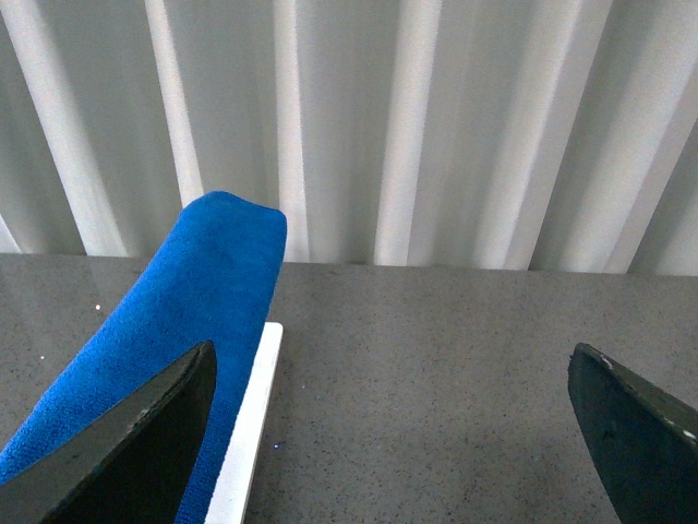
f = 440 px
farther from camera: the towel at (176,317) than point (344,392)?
No.

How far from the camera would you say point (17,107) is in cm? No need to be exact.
57

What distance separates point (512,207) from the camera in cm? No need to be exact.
62

